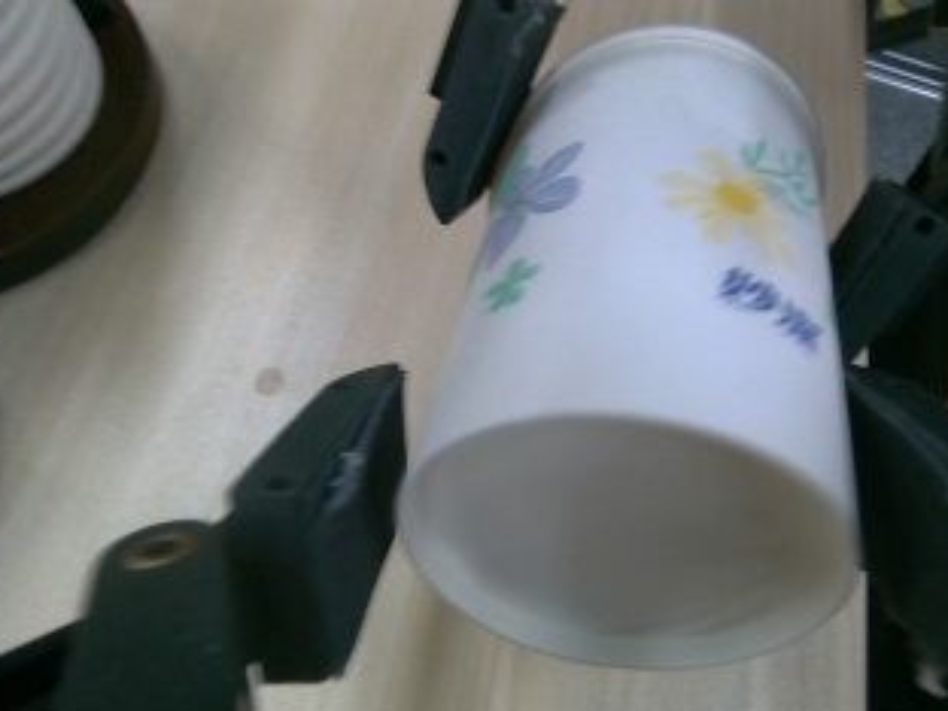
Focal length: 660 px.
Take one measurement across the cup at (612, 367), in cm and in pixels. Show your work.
Actual size ≈ 9.9 cm
Opposite edges: (581, 52), (642, 665)
Apparent size = √((642 - 581)² + (665 - 52)²) = 616 px
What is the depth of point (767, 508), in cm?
7.1
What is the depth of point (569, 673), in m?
0.142
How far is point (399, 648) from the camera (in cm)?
13.7
